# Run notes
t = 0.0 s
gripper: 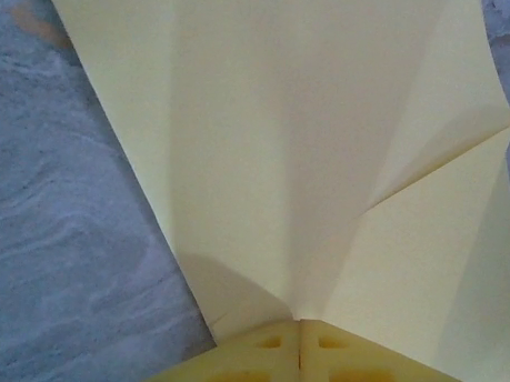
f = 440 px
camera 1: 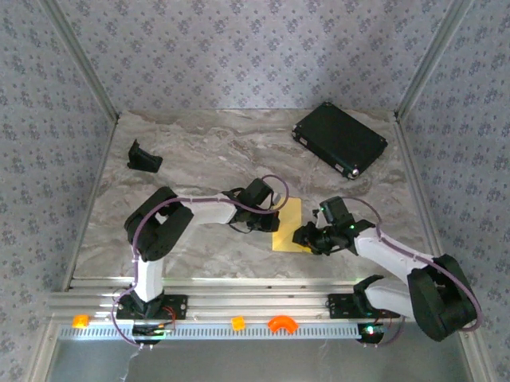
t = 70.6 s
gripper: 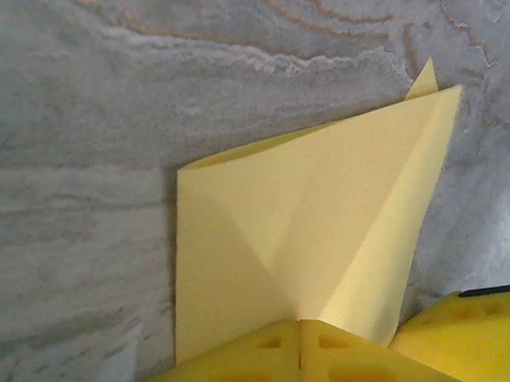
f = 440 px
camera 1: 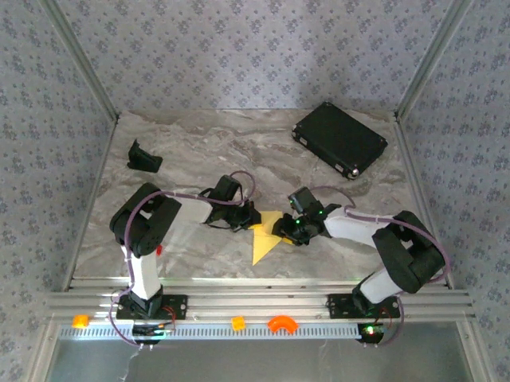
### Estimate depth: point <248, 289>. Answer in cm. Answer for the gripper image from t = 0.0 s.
about 8.8 centimetres

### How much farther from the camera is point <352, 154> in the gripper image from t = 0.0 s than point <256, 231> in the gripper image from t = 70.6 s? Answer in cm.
2.1 centimetres

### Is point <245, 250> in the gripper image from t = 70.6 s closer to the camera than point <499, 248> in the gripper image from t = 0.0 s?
yes

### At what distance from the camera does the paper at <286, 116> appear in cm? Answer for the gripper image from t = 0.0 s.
about 8.5 centimetres

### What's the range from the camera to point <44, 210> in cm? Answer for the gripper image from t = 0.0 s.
about 6.9 centimetres

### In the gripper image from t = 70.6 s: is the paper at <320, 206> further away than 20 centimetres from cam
no

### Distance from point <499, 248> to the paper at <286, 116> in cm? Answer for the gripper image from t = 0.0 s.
about 8.4 centimetres

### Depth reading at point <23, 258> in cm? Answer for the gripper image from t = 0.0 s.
about 6.9 centimetres

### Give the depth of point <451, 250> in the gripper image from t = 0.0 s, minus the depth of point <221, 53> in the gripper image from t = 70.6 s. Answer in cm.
5.9 centimetres

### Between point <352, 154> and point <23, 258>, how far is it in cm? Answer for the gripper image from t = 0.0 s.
about 6.4 centimetres

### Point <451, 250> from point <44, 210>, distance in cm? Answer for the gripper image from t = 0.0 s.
about 9.8 centimetres

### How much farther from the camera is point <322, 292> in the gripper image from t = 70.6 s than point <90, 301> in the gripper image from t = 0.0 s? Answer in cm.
2.3 centimetres

